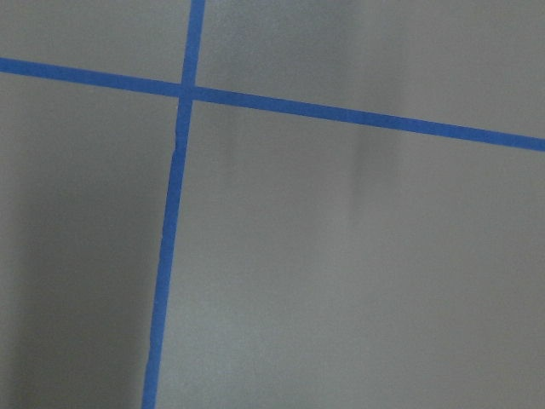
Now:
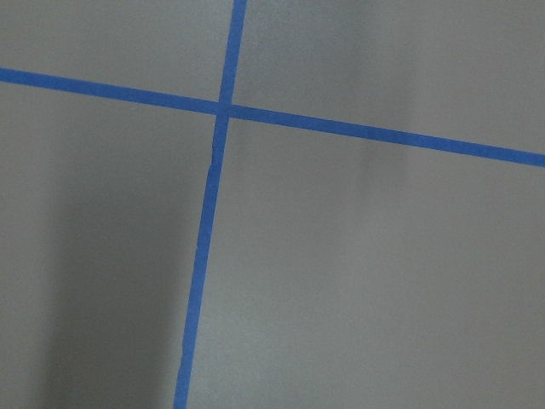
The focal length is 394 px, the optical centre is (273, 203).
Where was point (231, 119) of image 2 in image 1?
[195, 102]
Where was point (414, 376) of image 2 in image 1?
[388, 362]
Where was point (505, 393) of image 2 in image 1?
[480, 376]
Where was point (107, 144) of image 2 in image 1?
[63, 130]
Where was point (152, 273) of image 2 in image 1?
[115, 264]
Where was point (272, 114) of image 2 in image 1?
[237, 96]
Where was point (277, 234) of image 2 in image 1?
[246, 221]
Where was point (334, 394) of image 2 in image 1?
[308, 384]
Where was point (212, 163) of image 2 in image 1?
[176, 148]
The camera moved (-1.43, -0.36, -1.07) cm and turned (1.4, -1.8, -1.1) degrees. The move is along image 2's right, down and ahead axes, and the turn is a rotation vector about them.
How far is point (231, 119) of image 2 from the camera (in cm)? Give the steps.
Match in image 1: (195, 102)
Lens distortion: small
Corrected for the turn = (195, 102) rotated by (-1.4, 1.8, 1.1) degrees = (210, 111)
Disparity in x = 210 - 231 = -21 px
Pixels from centre = 210 - 273 = -63 px
Depth = (focal length × move right - pixels from centre × move ahead) / disparity = (394 × (-1.43) - (-63) × (-1.07)) / (-21) = (-563.42 - 67.41) / (-21) = -630.83 / (-21) = 30.0 cm
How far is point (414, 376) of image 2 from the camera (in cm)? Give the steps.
Match in image 1: (388, 362)
Lens distortion: small
Corrected for the turn = (388, 362) rotated by (-1.4, 1.8, 1.1) degrees = (400, 377)
Disparity in x = 400 - 414 = -14 px
Pixels from centre = 400 - 273 = 127 px
Depth = (focal length × move right - pixels from centre × move ahead) / disparity = (394 × (-1.43) - 127 × (-1.07)) / (-14) = (-563.42 - (-135.89)) / (-14) = -427.53 / (-14) = 30.5 cm
